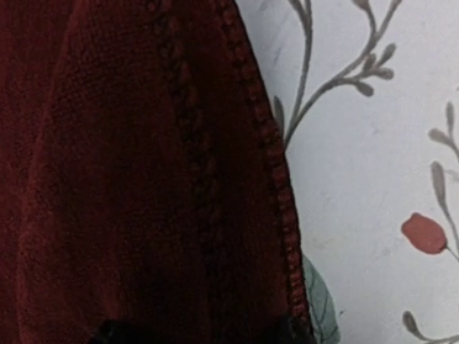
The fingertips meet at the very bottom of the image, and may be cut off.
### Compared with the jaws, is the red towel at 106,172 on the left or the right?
From what I can see, left.

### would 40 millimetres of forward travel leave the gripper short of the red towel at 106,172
No.

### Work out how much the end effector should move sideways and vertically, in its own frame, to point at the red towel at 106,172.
Go 22 millimetres left and 36 millimetres up.

